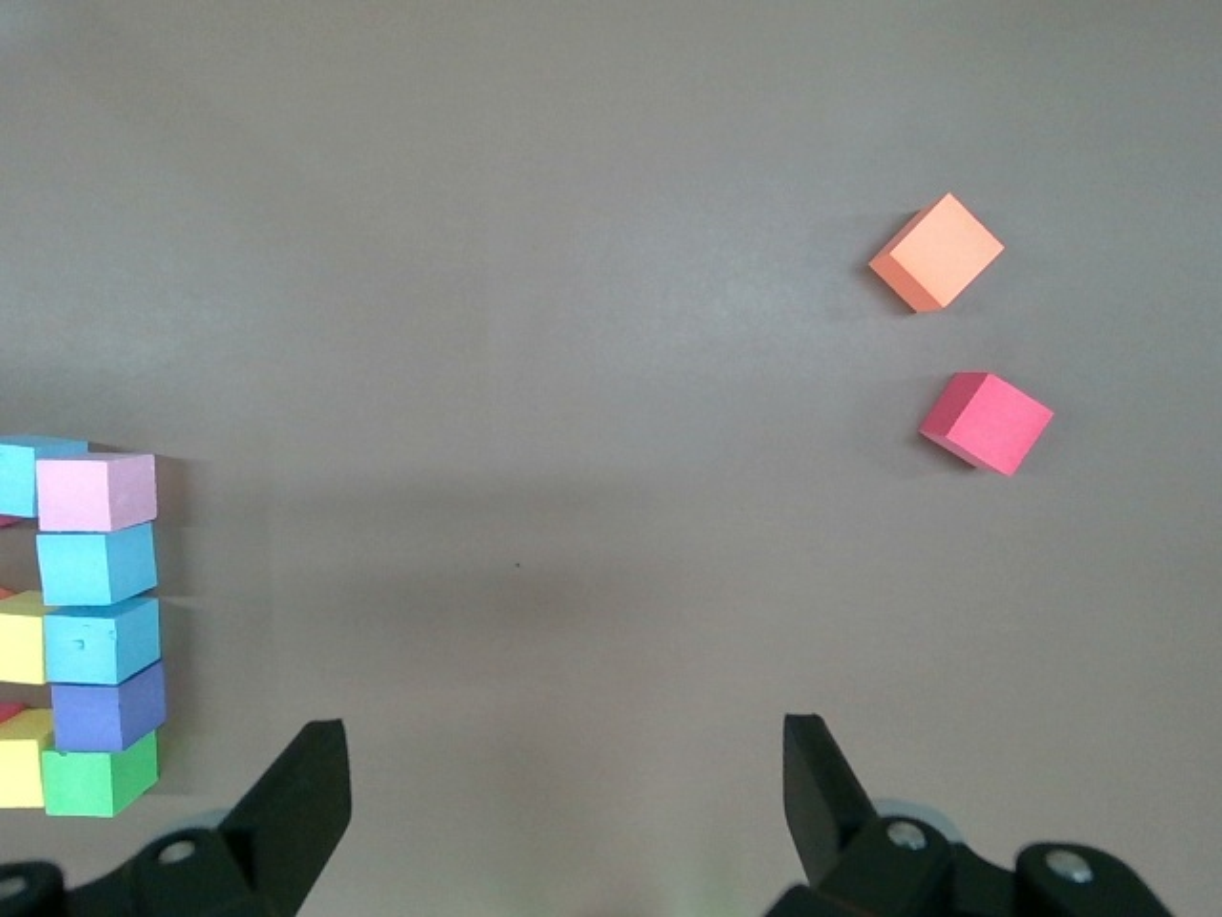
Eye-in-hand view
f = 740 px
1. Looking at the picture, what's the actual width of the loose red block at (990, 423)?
8.2 centimetres
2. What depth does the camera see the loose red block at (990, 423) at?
56.9 centimetres
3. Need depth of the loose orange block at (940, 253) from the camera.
55.2 centimetres
